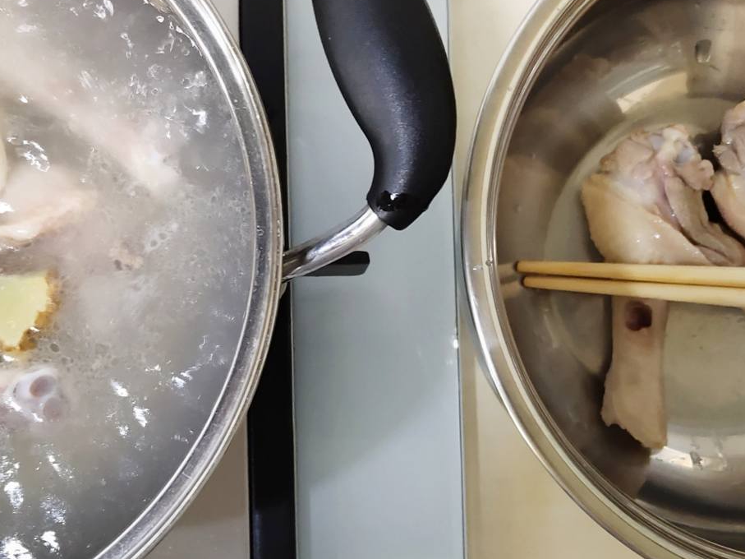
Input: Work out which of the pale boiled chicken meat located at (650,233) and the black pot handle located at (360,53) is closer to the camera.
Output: black pot handle
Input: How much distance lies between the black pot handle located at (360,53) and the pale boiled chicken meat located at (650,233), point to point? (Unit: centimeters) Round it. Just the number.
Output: 18
